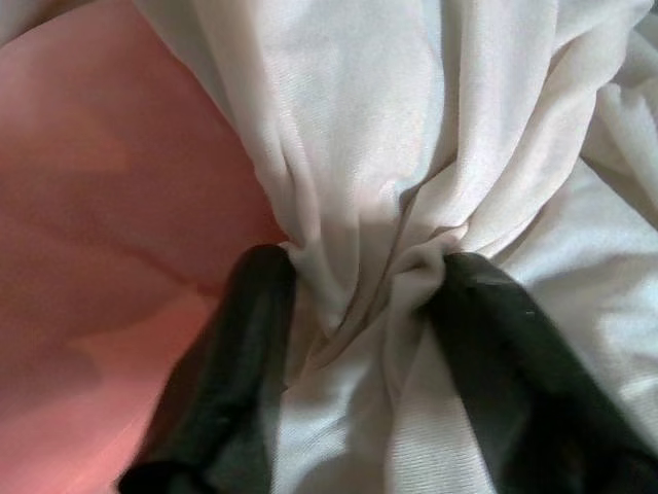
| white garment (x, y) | x=410, y=154 |
